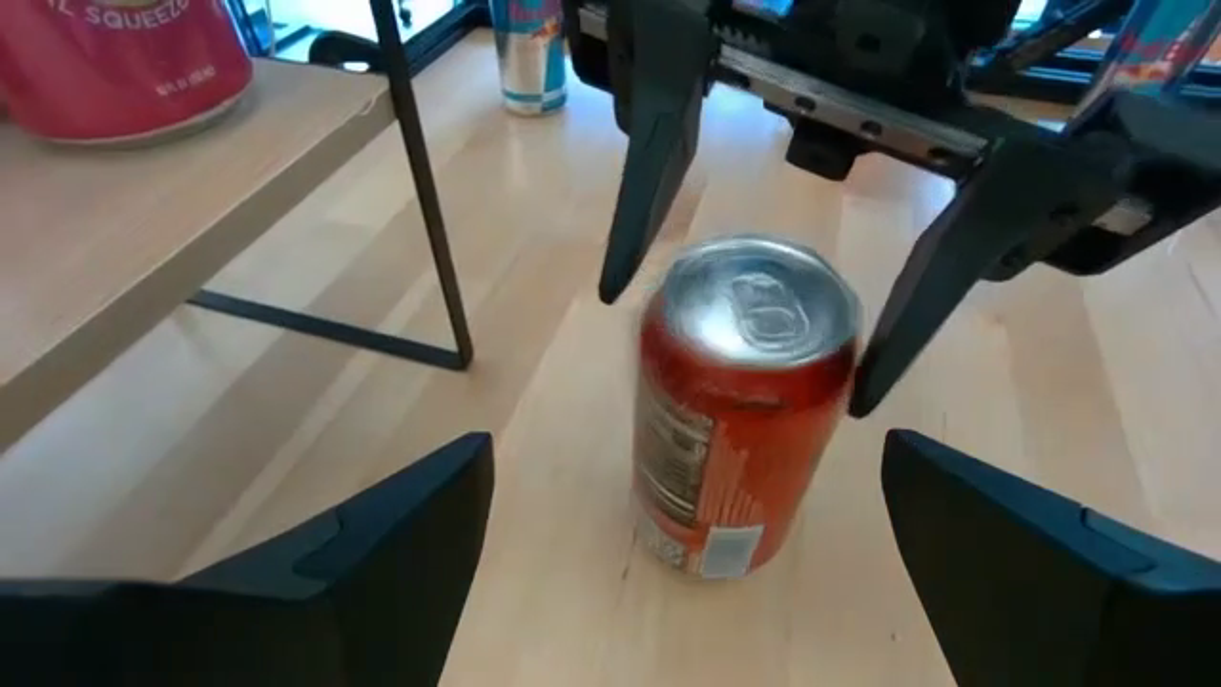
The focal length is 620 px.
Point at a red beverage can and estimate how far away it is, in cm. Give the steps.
Pixel: (752, 312)
Opposite edges: (637, 401), (843, 413)
Apparent size = √((843 - 637)² + (413 - 401)²) = 206 px
Real size ≈ 5.5 cm
Depth = focal length · real size / apparent size = 620 · 5.5 / 206 = 16.6 cm
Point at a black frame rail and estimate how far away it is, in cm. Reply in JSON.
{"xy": [302, 323], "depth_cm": 33.7}
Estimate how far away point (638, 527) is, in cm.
25.7
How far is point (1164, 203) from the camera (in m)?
0.153
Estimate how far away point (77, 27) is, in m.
0.150
